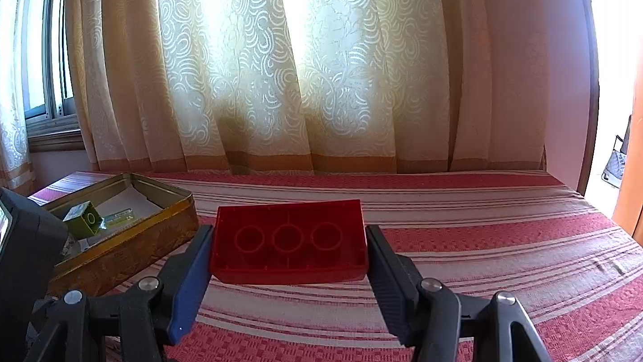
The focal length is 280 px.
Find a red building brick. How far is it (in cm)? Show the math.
Position in the image: (288, 240)
Edges: (285, 203), (290, 285)
Size in the image = √((290 − 285)² + (285 − 203)²) = 82 px
Real size ≈ 3.4 cm
Distance = focal length × real size ÷ size in the image = 280 × 3.4 ÷ 82 = 11.6 cm
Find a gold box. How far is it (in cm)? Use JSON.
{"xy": [128, 243], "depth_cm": 23.5}
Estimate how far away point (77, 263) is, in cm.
18.7
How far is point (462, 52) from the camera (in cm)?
36.8
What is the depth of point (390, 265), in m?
0.083
